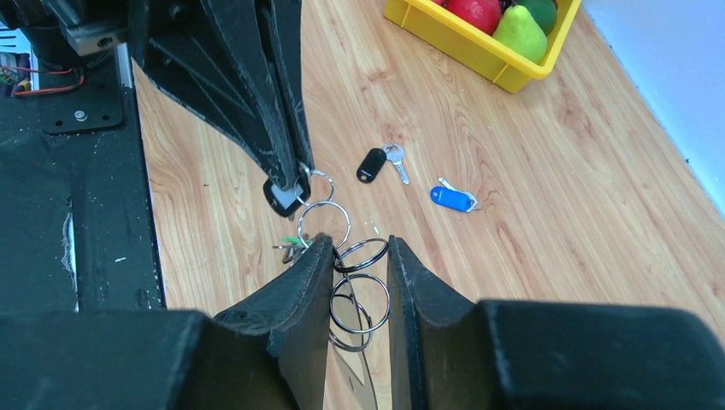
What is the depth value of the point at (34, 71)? 14.6 inches
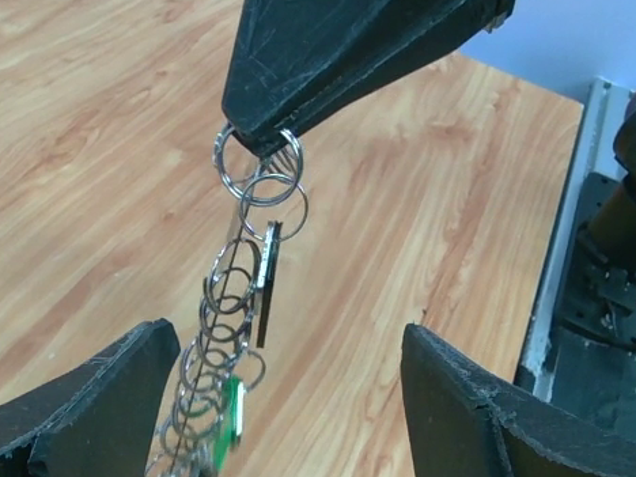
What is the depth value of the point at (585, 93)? 28.9 inches
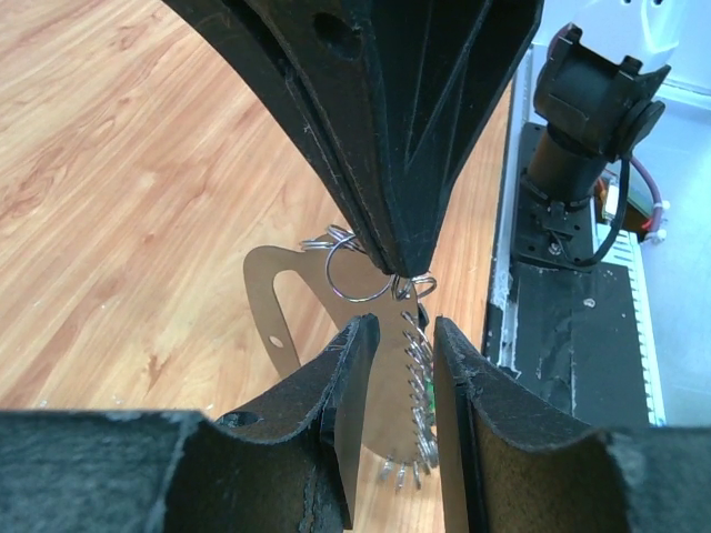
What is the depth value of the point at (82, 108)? 18.5 inches
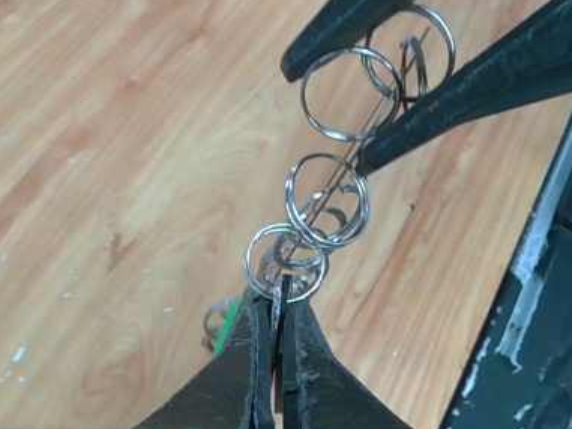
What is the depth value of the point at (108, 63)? 16.2 inches
